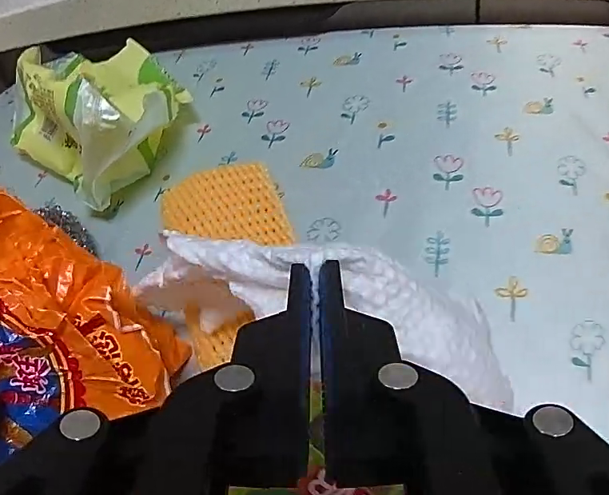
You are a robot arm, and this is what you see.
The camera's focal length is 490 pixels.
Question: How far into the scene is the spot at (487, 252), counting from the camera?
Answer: Approximately 22.1 cm.

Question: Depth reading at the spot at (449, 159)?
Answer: Approximately 25.7 cm.

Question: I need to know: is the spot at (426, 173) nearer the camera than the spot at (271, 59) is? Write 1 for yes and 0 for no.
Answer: 1

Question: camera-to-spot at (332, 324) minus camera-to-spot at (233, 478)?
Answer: Approximately 2.5 cm.

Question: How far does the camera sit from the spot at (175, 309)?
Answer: Approximately 17.2 cm.

